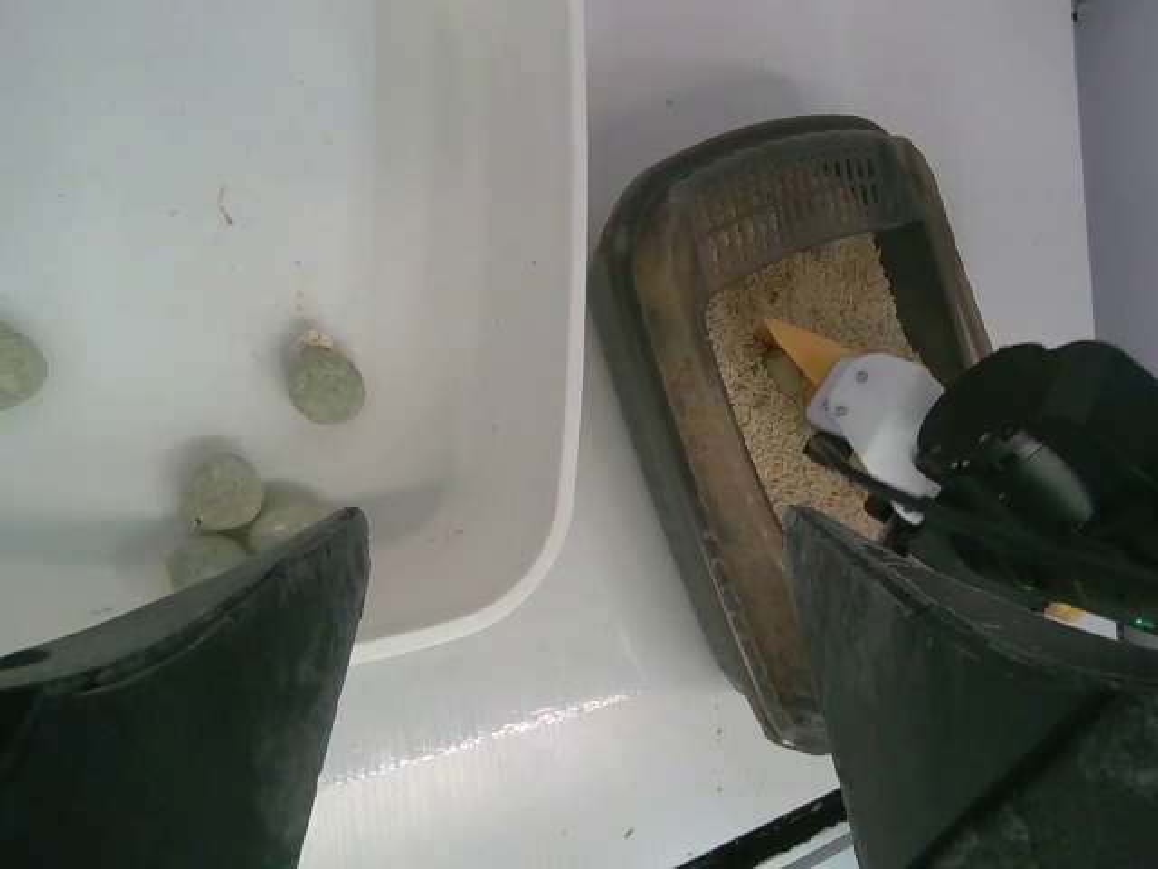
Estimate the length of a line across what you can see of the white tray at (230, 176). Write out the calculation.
True span ≈ 22.4 cm
Edges: (24, 329), (581, 329)
Span in the image = 581 - 24 = 557 px
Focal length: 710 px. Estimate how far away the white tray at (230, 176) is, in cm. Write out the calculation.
Distance = focal length × true span / span in the image = 710 × 22.4 / 557 = 28.6 cm
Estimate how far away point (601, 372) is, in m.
0.41
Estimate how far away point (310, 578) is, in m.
0.12
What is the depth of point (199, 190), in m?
0.31
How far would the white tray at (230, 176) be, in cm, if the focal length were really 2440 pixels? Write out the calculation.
Distance = focal length × true span / span in the image = 2440 × 22.4 / 557 = 98.1 cm
